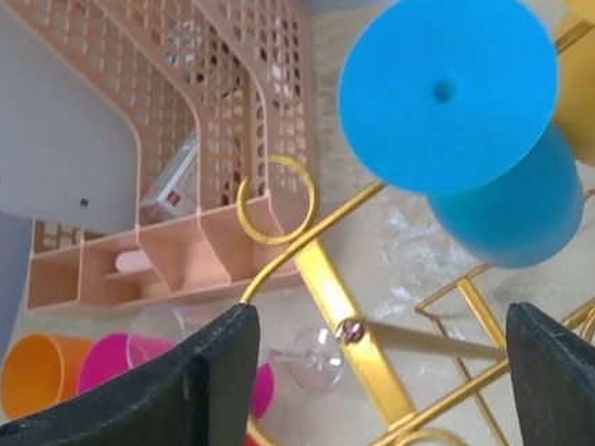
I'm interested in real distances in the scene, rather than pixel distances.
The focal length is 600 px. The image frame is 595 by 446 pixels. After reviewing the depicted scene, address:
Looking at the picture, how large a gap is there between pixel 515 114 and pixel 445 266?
370 millimetres

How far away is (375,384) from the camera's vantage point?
195 mm

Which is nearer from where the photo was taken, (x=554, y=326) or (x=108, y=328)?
(x=554, y=326)

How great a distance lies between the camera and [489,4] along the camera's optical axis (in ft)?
0.630

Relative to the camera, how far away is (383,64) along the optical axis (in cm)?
20.6

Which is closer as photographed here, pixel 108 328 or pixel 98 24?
pixel 98 24

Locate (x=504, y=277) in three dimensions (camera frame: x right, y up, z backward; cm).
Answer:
(18.3, -4.8, -50.5)

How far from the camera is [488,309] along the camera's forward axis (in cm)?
46.2

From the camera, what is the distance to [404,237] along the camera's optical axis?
1.867ft

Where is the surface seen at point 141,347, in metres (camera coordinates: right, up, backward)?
(-0.121, -0.099, -0.489)

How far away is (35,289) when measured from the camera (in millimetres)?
717

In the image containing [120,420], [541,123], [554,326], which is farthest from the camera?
[541,123]

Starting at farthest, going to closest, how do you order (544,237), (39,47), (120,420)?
(39,47), (544,237), (120,420)

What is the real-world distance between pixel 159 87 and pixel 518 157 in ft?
1.883

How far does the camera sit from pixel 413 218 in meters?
0.569

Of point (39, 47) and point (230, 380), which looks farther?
point (39, 47)

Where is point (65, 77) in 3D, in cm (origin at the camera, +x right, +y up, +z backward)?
(-23.1, 14.6, -65.4)

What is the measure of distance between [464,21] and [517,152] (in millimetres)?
49

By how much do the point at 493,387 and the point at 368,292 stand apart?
15.1 centimetres

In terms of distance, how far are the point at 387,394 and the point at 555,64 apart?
0.119m

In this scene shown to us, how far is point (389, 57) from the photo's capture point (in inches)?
8.08

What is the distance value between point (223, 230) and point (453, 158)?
17.61 inches

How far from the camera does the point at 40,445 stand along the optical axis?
0.066m
